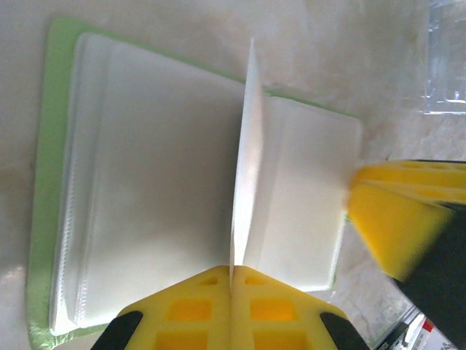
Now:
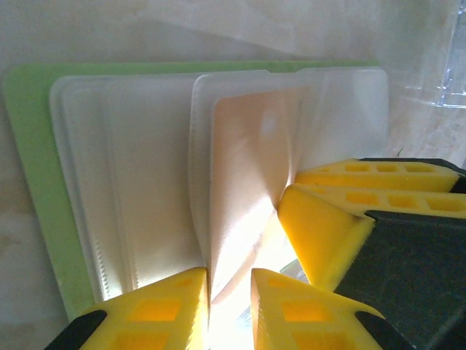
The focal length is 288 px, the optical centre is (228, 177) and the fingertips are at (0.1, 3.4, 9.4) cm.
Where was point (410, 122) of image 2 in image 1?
[395, 128]
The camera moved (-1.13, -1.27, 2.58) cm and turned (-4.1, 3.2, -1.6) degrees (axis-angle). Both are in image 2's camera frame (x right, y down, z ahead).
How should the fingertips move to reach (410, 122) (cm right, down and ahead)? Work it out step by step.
Same point in image 1: (395, 128)
Lens distortion: small
With the camera's turn undone = (395, 128) rotated by (4.1, -3.2, 1.6) degrees = (378, 113)
Shift in x = 378 - 410 = -32 px
Pixels from centre = 378 - 228 = 150 px
Depth = (focal length * move right - pixels from centre * move ahead) / shift = (288 * (-1.13) - 150 * 2.58) / (-32) = (-325.44 - 387) / (-32) = -712.44 / (-32) = 22.3 cm
Right of the camera: about 14.4 cm
Down from the camera: about -4.3 cm
Offset = (right, down, depth) - fingertips = (14.4, -4.3, 22.3) - (0.1, 3.4, 9.4) = (14.3, -7.7, 12.9) cm
Is that point where the fingertips would close? no
